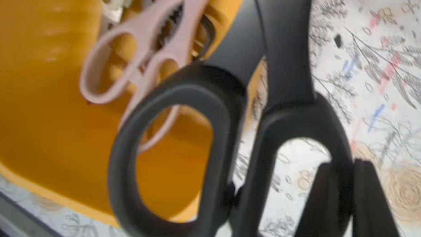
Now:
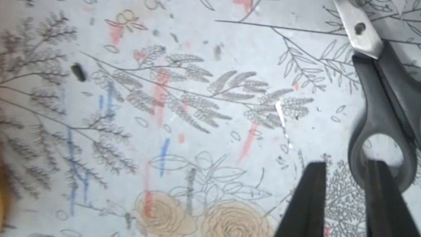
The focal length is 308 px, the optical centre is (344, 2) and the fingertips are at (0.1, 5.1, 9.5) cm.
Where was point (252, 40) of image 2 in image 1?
out of view
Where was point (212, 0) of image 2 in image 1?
out of view
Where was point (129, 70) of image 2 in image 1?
[374, 48]
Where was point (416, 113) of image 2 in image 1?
out of view
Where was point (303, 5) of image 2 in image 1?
out of view
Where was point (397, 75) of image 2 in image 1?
out of view
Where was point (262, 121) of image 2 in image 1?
out of view
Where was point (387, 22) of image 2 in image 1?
out of view
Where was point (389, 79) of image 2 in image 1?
out of view
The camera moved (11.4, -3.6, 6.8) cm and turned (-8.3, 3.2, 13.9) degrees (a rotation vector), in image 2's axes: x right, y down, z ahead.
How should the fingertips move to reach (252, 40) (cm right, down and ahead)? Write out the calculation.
Same point in image 1: out of view, so can't triangulate
Depth ≈ 14.2 cm
Right of the camera = (x - centre x) · depth / focal length = (252 - 344) · 14.2 / 308 = -4.2 cm
Down from the camera = (y - centre y) · depth / focal length = (40 - 2) · 14.2 / 308 = 1.8 cm
Offset = (right, down, depth) - fingertips = (-4.2, 1.8, 14.2) - (0.1, 5.1, 9.5) = (-4.3, -3.3, 4.7) cm
Between the fingers? no
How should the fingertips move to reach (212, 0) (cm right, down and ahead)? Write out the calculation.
Same point in image 1: out of view, so can't triangulate
Depth ≈ 13.9 cm
Right of the camera = (x - centre x) · depth / focal length = (212 - 344) · 13.9 / 308 = -6.0 cm
Down from the camera = (y - centre y) · depth / focal length = (0 - 2) · 13.9 / 308 = -0.1 cm
Offset = (right, down, depth) - fingertips = (-6.0, -0.1, 13.9) - (0.1, 5.1, 9.5) = (-6.1, -5.2, 4.4) cm
Between the fingers? no
